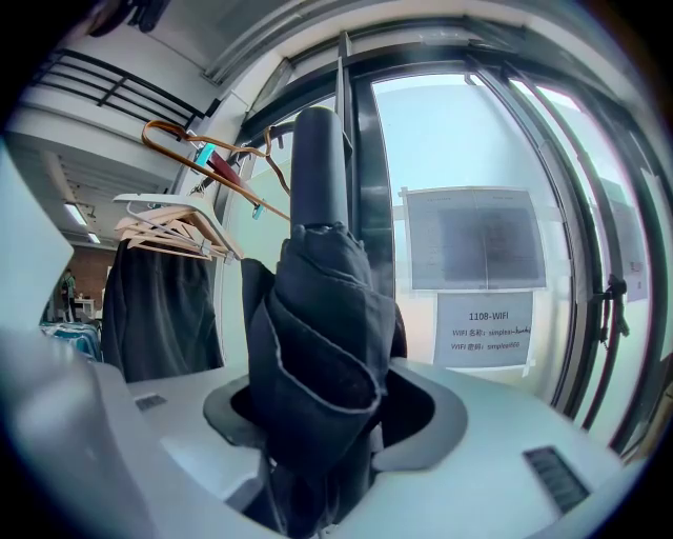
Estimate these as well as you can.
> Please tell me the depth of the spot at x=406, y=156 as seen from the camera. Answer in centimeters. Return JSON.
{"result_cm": 45.6}
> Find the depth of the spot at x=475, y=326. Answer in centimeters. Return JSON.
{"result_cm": 33.1}
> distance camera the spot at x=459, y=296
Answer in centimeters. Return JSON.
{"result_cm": 36.1}
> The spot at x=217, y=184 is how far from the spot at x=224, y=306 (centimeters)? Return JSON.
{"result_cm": 82.5}
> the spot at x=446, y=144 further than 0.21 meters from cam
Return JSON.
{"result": true}
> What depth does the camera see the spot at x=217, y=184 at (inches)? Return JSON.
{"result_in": 33.6}
